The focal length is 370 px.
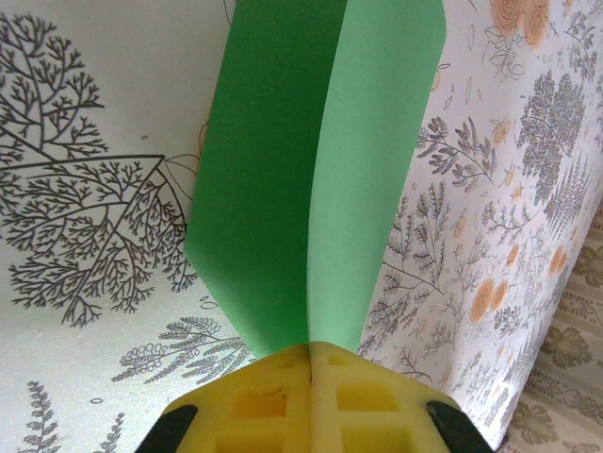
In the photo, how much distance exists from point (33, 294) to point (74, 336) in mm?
16

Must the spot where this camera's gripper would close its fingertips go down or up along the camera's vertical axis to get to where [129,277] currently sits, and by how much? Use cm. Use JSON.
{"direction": "up", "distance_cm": 2.1}

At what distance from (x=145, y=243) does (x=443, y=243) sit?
0.176 metres

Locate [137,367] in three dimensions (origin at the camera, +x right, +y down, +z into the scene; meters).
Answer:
(-0.049, 0.041, 0.107)

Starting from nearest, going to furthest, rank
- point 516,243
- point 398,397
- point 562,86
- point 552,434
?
point 398,397 < point 562,86 < point 516,243 < point 552,434

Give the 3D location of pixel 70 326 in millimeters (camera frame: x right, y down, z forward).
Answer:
(-59, 25, 91)

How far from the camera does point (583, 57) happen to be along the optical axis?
29.2 cm

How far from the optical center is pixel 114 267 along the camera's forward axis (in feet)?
0.309

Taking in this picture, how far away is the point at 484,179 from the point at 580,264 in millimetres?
491

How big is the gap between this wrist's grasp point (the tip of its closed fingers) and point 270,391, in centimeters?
2.4

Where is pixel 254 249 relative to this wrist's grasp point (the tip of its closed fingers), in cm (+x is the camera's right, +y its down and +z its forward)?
(-1.5, -2.9, 0.1)

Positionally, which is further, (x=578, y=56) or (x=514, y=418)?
(x=514, y=418)

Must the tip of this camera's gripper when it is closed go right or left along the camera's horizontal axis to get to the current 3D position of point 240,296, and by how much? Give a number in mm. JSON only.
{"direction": "left", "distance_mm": 19}

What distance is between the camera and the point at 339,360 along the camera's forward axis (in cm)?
8.1

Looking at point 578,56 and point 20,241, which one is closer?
point 20,241

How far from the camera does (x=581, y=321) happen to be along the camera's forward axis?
575 millimetres

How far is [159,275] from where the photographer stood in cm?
10.3

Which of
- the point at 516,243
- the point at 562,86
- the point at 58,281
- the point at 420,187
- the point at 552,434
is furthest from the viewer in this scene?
the point at 552,434

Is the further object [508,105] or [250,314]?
[508,105]

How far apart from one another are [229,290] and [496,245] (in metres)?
0.250

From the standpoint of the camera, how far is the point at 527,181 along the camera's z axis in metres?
0.290

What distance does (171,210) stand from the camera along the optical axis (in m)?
0.100

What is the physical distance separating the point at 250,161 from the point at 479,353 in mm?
334

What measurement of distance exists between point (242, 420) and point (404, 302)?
165 millimetres

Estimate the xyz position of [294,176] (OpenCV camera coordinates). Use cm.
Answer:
(-0.3, -1.2, 8.9)

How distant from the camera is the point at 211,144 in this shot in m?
0.097

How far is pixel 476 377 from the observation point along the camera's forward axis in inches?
14.26
